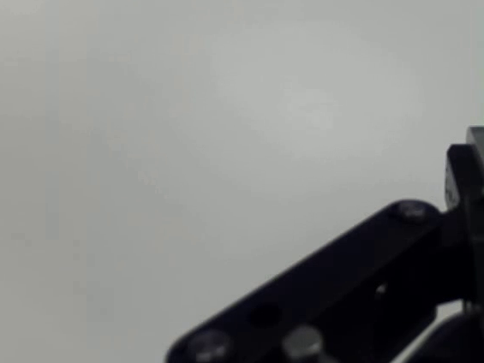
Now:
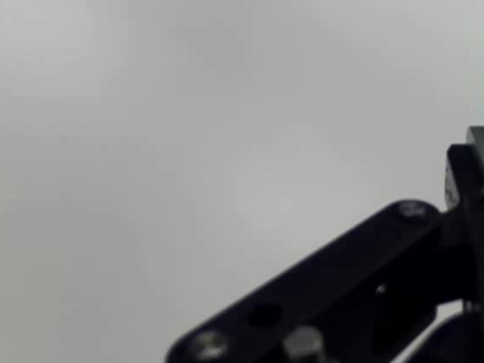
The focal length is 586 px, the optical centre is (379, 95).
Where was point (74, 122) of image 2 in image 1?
[29, 56]
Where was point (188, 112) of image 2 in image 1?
[176, 18]
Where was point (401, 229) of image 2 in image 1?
on the gripper
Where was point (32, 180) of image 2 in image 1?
out of view
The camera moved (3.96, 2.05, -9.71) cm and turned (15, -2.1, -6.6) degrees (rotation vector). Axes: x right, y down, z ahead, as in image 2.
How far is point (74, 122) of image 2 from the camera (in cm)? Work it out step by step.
Match in image 1: (29, 56)
Lens distortion: small
Without the rotation = (29, 56) rotated by (-15, 2.1, 6.6) degrees = (53, 171)
Parallax in y = 171 - 122 = 49 px
Pixels from centre = 171 - 95 = 76 px
Depth = (focal length · move down - pixels from centre · move ahead) / parallax = (586 · 2.05 - 76 · (-9.71)) / 49 = (1201.3 - (-737.96)) / 49 = 1939.26 / 49 = 39.6 cm
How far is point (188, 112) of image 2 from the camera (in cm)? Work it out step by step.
Match in image 1: (176, 18)
Lens distortion: small
Without the rotation = (176, 18) rotated by (-15, 2.1, 6.6) degrees = (202, 151)
Parallax in y = 151 - 112 = 39 px
Pixels from centre = 151 - 95 = 56 px
Depth = (focal length · move down - pixels from centre · move ahead) / parallax = (586 · 2.05 - 56 · (-9.71)) / 39 = (1201.3 - (-543.76)) / 39 = 1745.06 / 39 = 44.7 cm
